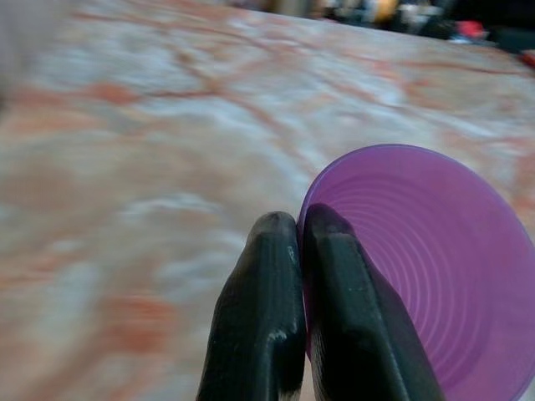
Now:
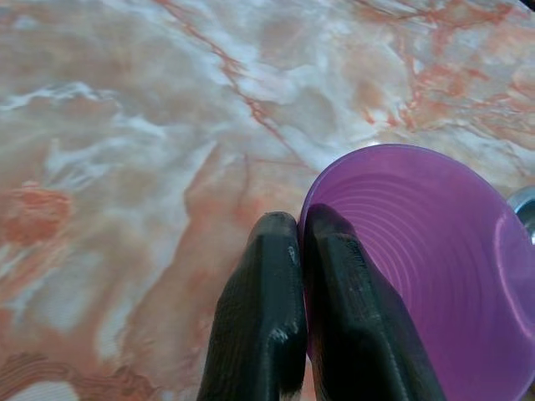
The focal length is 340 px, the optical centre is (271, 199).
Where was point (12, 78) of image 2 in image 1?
[139, 186]
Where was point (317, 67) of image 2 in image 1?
hidden
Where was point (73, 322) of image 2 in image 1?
out of view
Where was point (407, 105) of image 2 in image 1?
hidden
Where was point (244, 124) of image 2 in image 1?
hidden
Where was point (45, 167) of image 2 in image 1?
[155, 275]
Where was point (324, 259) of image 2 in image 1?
on the gripper
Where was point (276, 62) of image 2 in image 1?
hidden
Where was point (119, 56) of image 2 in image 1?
[225, 170]
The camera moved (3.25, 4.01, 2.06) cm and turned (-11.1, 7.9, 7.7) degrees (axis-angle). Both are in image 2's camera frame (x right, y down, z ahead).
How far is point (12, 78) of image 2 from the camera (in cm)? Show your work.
In image 1: (139, 186)
Lens distortion: small
With the camera's turn undone = (139, 186) rotated by (11.1, -7.9, -7.7) degrees = (73, 139)
Parallax in x = 73 - 12 = 61 px
Pixels from centre = 73 - 271 = -198 px
Depth = (focal length * move right - pixels from centre * move ahead) / parallax = (340 * 3.25 - (-198) * 2.06) / 61 = (1105 - (-407.88)) / 61 = 1512.88 / 61 = 24.8 cm
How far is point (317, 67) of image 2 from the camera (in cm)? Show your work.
In image 1: hidden, so can't triangulate
Depth by eye ~ 33.1 cm
